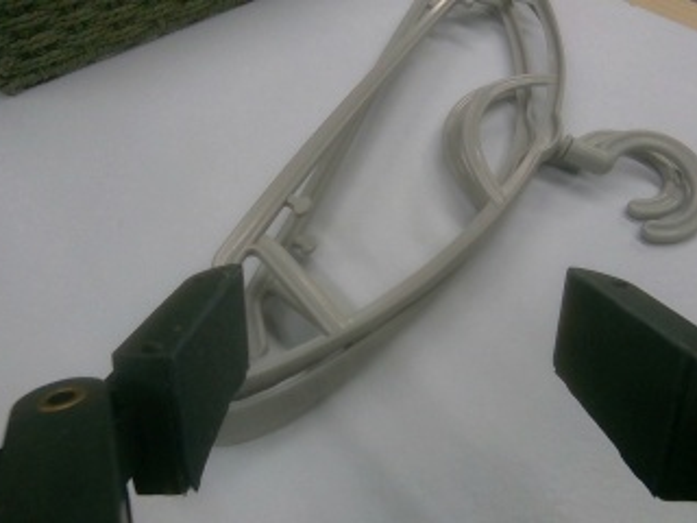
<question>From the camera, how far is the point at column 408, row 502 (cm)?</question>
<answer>About 16.8cm</answer>
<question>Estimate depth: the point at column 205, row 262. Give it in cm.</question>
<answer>About 22.9cm</answer>
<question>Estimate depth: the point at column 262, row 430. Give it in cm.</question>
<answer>About 18.3cm</answer>
